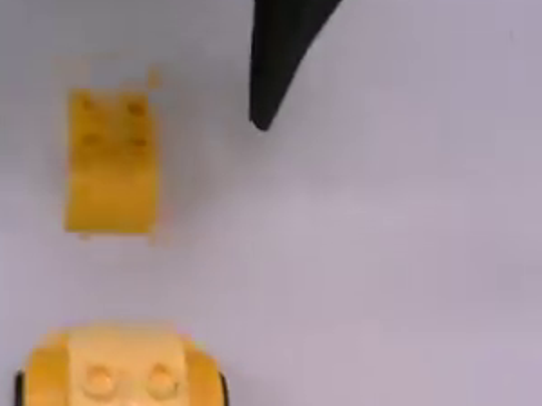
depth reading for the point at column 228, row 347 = 0.239 meters.
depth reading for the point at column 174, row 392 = 0.181 meters.
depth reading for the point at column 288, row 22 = 0.230 meters.
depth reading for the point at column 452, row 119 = 0.343 meters.
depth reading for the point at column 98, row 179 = 0.242 meters.
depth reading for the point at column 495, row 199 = 0.319 meters.
